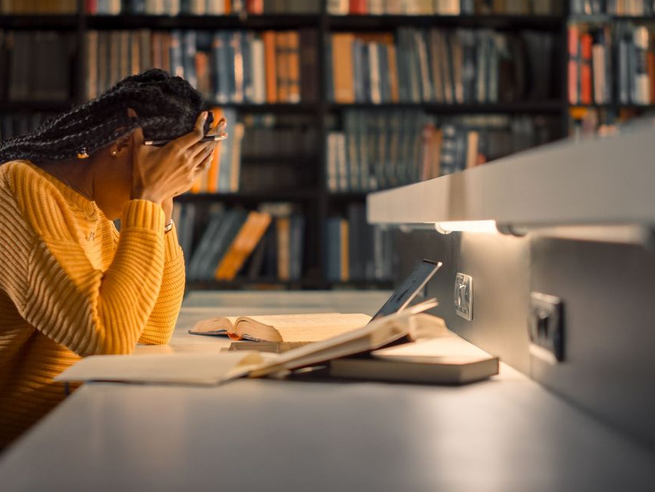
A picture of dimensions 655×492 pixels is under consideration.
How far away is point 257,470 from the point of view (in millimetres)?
571

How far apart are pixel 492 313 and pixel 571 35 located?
7.44 ft

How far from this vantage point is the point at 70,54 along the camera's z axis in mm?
2991

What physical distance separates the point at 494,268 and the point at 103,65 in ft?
7.49

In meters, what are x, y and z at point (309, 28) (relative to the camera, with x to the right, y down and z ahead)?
(-0.07, -0.83, 3.07)

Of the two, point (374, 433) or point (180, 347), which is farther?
point (180, 347)

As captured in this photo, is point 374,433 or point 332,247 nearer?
point 374,433

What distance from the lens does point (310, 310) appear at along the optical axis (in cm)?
178

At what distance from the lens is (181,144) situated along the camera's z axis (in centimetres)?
129

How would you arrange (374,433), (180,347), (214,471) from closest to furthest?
1. (214,471)
2. (374,433)
3. (180,347)

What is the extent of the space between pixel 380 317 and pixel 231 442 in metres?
0.54

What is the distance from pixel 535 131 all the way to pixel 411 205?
193 cm

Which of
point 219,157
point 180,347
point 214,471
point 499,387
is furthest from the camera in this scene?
point 219,157

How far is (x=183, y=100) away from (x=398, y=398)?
714 mm

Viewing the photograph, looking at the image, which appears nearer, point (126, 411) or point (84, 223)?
point (126, 411)

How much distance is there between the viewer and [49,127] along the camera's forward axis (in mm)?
1275

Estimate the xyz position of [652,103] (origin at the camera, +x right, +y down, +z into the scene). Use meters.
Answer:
(1.22, -0.54, 3.08)

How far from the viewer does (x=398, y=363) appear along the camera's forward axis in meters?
0.90

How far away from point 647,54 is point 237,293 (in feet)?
5.89

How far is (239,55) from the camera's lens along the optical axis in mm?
2976

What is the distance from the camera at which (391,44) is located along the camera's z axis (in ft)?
9.97

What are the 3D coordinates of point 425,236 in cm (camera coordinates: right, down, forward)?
(19, -2, 155)

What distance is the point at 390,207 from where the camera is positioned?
159cm
